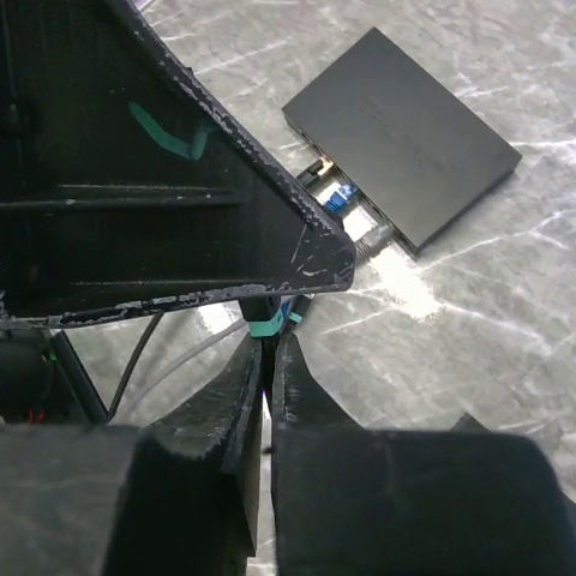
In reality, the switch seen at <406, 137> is 10cm wide.
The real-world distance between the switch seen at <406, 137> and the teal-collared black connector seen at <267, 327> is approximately 27cm.
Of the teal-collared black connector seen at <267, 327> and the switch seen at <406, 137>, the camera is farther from the switch.
